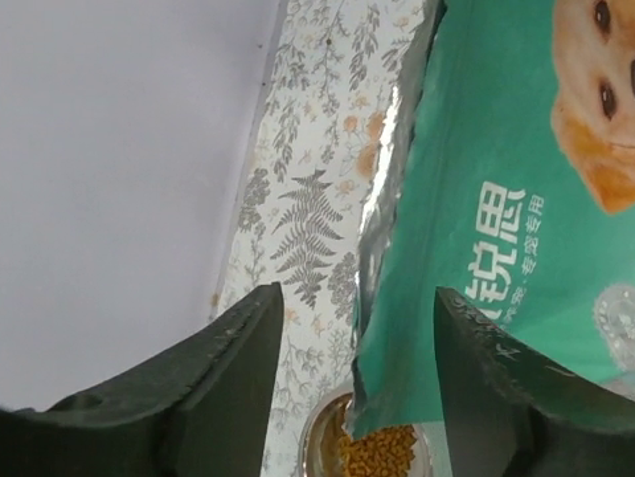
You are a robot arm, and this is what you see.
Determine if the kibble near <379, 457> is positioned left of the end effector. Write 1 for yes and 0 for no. 0
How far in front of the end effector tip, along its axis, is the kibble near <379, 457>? 9 cm
